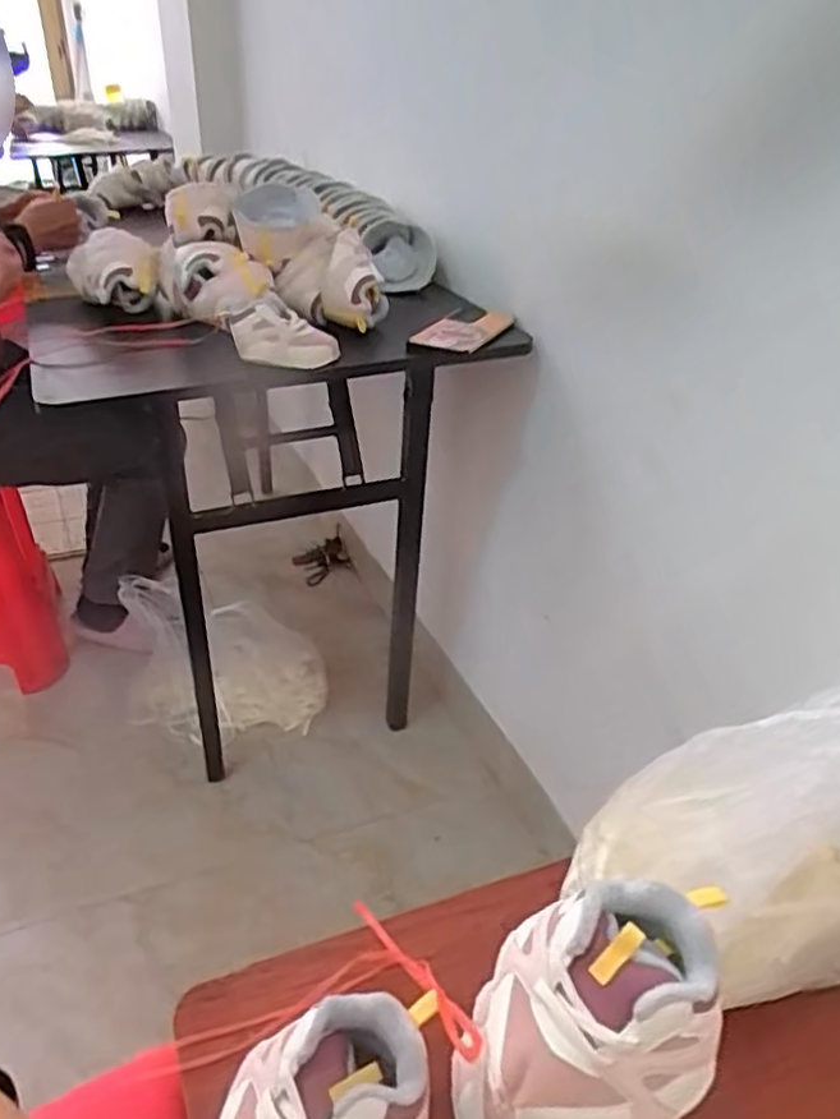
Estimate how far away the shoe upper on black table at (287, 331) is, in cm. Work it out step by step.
Edge pixels: (246, 308), (327, 366)
Physical span ≈ 11.7 cm
Span in pixels = sqrt((327 - 246)^2 + (366 - 308)^2) = 100 px
Focal length ≈ 780 px
Distance = focal length * physical span / span in pixels = 780 * 11.7 / 100 = 91.3 cm
